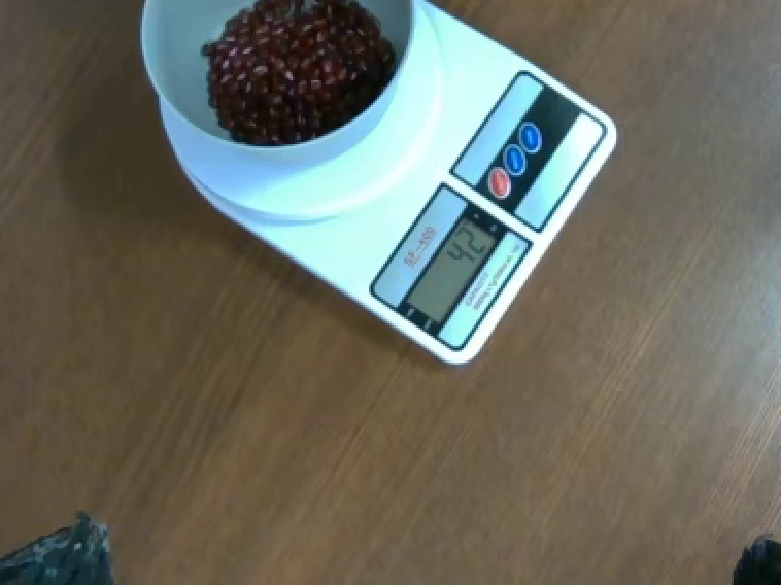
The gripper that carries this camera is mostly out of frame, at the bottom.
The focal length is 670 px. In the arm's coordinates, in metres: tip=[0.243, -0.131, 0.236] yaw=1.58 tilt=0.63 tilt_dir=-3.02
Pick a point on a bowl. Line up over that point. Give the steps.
Bowl: at (186, 31)
Spot straight below the gripper: (467, 482)
Error right in the picture ≈ -0.132 m
Error up in the picture ≈ 0.211 m
Picture right, in the arm's axes = (cos(yaw), sin(yaw)) = (cos(1.58), sin(1.58)) = (-0.009, 1.000)
Picture up, in the arm's axes = (-sin(yaw), cos(yaw)) = (-1.000, -0.009)
Move = error right × picture right + error up × picture up = -0.132 × (-0.009, 1.000) + 0.211 × (-1.000, -0.009) = (-0.210, -0.134) m
Target = tip + move = (0.243, -0.131) + (-0.210, -0.134) = (0.033, -0.265) m
Length of the move = √((-0.210)² + (-0.134)²) = 0.249 m
Already lined up (within 0.02 m)? 0.249 ≥ 0.02, so no
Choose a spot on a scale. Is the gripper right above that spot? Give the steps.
Scale: at (419, 219)
Spot straight below the gripper: (467, 482)
Error right in the picture ≈ -0.024 m
Error up in the picture ≈ 0.131 m
Picture right, in the arm's axes = (cos(yaw), sin(yaw)) = (cos(1.58), sin(1.58)) = (-0.009, 1.000)
Picture up, in the arm's axes = (-sin(yaw), cos(yaw)) = (-1.000, -0.009)
Move = error right × picture right + error up × picture up = -0.024 × (-0.009, 1.000) + 0.131 × (-1.000, -0.009) = (-0.131, -0.025) m
Target = tip + move = (0.243, -0.131) + (-0.131, -0.025) = (0.112, -0.156) m
Length of the move = √((-0.131)² + (-0.025)²) = 0.133 m
Lined up (within 0.02 m)? 0.133 ≥ 0.02, so no
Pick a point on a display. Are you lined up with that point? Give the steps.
Display: at (464, 252)
Spot straight below the gripper: (467, 482)
Error right in the picture ≈ -0.001 m
Error up in the picture ≈ 0.115 m
Picture right, in the arm's axes = (cos(yaw), sin(yaw)) = (cos(1.58), sin(1.58)) = (-0.009, 1.000)
Picture up, in the arm's axes = (-sin(yaw), cos(yaw)) = (-1.000, -0.009)
Move = error right × picture right + error up × picture up = -0.001 × (-0.009, 1.000) + 0.115 × (-1.000, -0.009) = (-0.115, -0.002) m
Target = tip + move = (0.243, -0.131) + (-0.115, -0.002) = (0.128, -0.133) m
Length of the move = √((-0.115)² + (-0.002)²) = 0.115 m
Lined up (within 0.02 m)? 0.115 ≥ 0.02, so no
